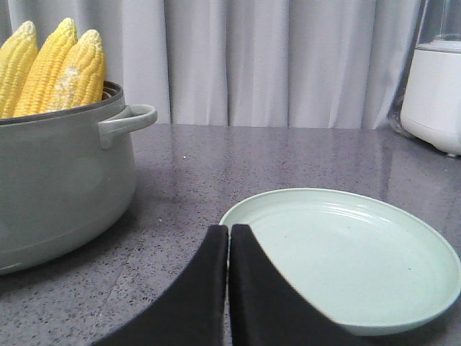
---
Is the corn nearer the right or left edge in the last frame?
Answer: left
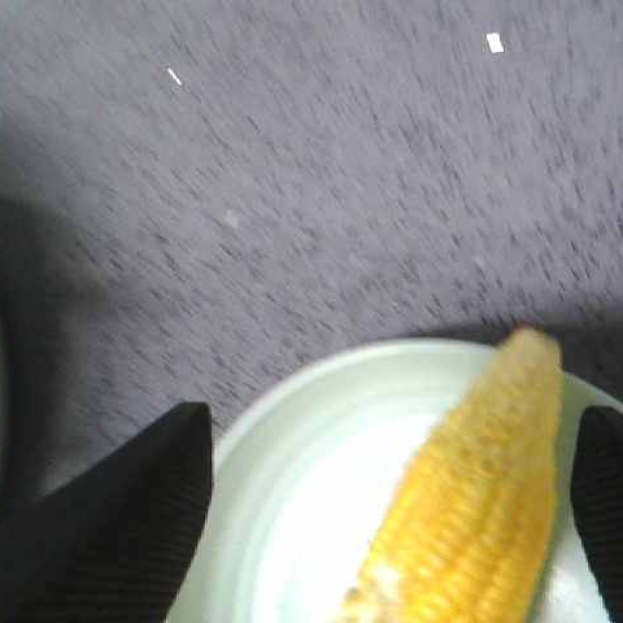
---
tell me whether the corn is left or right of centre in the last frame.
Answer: right
